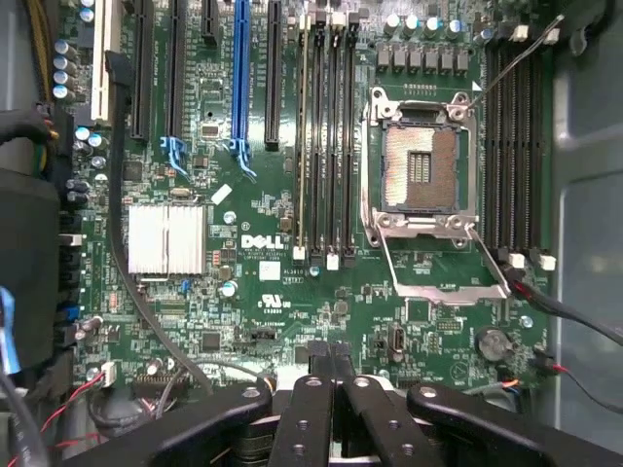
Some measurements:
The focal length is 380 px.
the spot at pixel (381,337) / the finned silver heatsink at (168,239) distance:
14.6 centimetres
camera range to the spot at pixel (384,67):
24.6 centimetres
the spot at pixel (384,67) to the spot at pixel (233,418) dist:
22.8 centimetres
d(the spot at pixel (522,246), the spot at pixel (538,288)):
3.2 centimetres
